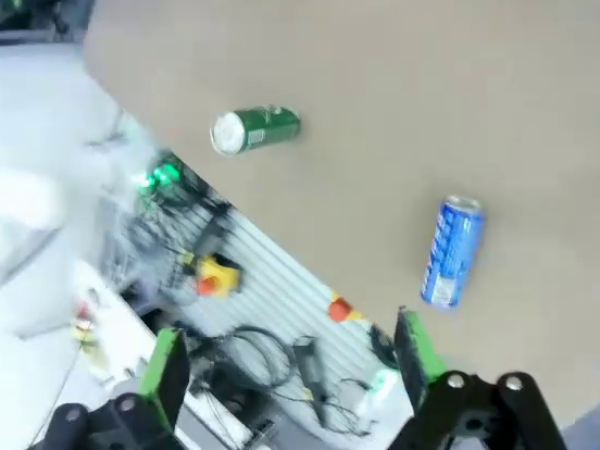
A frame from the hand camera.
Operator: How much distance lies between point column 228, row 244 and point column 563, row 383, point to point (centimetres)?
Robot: 71.9 cm
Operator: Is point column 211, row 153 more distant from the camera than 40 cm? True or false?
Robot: true
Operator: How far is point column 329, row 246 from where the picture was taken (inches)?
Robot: 22.7 in
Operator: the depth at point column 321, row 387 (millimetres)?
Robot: 846 mm
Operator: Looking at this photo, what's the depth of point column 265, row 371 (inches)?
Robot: 37.2 in
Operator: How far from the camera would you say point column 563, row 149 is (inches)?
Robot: 14.6 in
